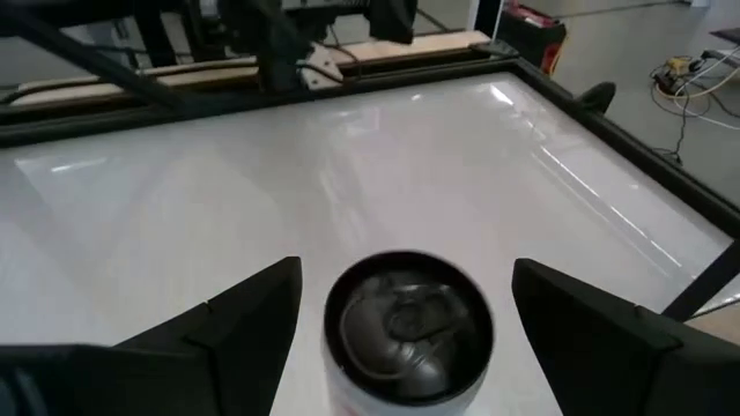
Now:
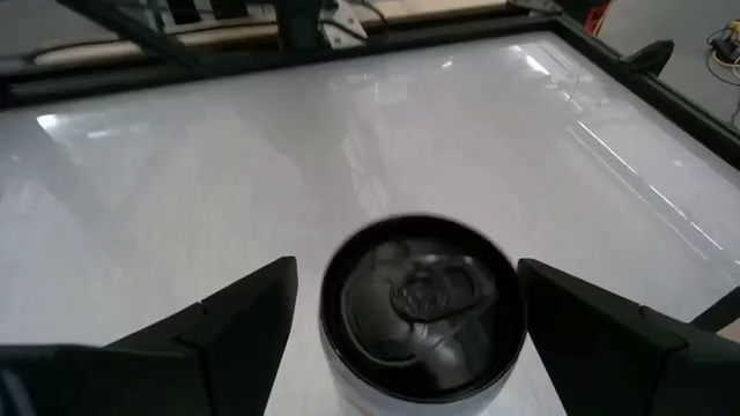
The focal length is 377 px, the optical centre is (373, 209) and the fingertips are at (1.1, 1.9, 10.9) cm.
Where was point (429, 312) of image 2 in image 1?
[414, 333]
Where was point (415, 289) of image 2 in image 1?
[401, 314]
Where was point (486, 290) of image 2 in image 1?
[459, 313]
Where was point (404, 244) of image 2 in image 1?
[389, 276]
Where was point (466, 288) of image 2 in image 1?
[443, 311]
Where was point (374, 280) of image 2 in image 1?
[365, 307]
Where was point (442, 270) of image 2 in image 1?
[422, 298]
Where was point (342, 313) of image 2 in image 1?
[342, 336]
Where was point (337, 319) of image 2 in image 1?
[337, 340]
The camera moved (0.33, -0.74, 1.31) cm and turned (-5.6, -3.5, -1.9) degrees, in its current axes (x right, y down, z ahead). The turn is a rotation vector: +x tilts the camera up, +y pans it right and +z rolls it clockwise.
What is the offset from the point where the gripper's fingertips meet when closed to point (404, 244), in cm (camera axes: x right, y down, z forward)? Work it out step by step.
In image 1: (389, 276)
Lens distortion: small
With the camera's turn undone = (389, 276) rotated by (5.6, 3.5, 1.9) degrees = (410, 240)
Shift in x = 410 − 404 = 6 px, too small to triangulate
Depth ≈ 10.8 cm
Right of the camera = (x − centre x) × depth / focal length = (404 − 373) × 10.8 / 377 = 0.9 cm
Down from the camera = (y − centre y) × depth / focal length = (244 − 209) × 10.8 / 377 = 1.0 cm
Offset = (right, down, depth) − fingertips = (0.9, 1.0, 10.8) − (1.1, 1.9, 10.9) = (-0.2, -0.9, -0.1) cm
If I closed now, would that point be between the fingertips? yes
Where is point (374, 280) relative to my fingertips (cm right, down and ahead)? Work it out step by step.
In image 1: (365, 307)
Lens distortion: small
With the camera's turn undone = (365, 307) rotated by (5.6, 3.5, 1.9) degrees = (385, 269)
Shift in x = 385 − 374 = 11 px
Pixels from centre = 385 − 373 = 12 px
Depth = (focal length × move right − pixels from centre × move ahead) / shift = (377 × 0.33 − 12 × 1.31) / 11 = (124.41 − 15.72) / 11 = 108.69 / 11 = 9.9 cm
Right of the camera = (x − centre x) × depth / focal length = (374 − 373) × 9.9 / 377 = 0.0 cm
Down from the camera = (y − centre y) × depth / focal length = (280 − 209) × 9.9 / 377 = 1.9 cm
Offset = (right, down, depth) − fingertips = (0.0, 1.9, 9.9) − (1.1, 1.9, 10.9) = (-1.1, 0.0, -1.0) cm
If I closed now, would that point be between the fingertips? yes
